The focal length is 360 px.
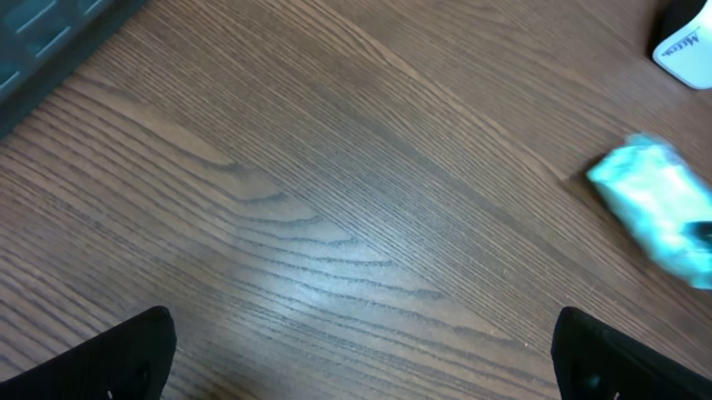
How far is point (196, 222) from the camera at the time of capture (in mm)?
238

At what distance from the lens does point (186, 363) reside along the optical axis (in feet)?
0.718

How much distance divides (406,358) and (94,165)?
0.246m

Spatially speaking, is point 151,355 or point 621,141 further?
point 621,141

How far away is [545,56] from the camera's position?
0.369m

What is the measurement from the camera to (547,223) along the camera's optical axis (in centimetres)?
31.9

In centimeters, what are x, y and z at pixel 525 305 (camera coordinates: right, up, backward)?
(13.7, -8.5, -29.4)

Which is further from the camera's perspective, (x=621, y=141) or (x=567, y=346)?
(x=621, y=141)

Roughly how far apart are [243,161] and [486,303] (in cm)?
21.5

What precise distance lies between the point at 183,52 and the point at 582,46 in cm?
39.7

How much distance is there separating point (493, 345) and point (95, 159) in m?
0.310

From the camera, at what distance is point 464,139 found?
315 millimetres

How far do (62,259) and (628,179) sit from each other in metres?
0.434

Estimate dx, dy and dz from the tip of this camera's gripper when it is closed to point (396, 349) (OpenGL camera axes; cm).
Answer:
(2.9, -7.2, -16.1)

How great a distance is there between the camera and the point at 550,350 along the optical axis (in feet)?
0.287

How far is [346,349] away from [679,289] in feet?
1.096

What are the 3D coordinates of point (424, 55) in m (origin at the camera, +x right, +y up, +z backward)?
(0.060, 0.131, -0.324)

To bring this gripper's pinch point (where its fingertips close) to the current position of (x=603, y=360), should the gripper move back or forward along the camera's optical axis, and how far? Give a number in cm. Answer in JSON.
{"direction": "back", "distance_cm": 2.3}

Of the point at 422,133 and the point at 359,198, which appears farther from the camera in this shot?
the point at 422,133

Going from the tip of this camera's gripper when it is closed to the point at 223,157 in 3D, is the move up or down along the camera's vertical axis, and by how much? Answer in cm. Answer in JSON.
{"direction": "up", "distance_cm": 6.4}

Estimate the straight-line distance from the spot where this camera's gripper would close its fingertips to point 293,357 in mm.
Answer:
163

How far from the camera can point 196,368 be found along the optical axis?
220mm

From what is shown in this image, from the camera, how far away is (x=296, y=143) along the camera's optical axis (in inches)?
10.64

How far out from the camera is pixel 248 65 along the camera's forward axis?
27.4 cm

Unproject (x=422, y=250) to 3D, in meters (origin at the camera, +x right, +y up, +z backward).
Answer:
(0.050, -0.039, -0.279)

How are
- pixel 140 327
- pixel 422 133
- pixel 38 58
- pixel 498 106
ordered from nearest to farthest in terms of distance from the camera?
pixel 140 327 < pixel 38 58 < pixel 422 133 < pixel 498 106

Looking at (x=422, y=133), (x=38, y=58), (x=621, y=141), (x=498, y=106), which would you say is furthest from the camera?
(x=621, y=141)
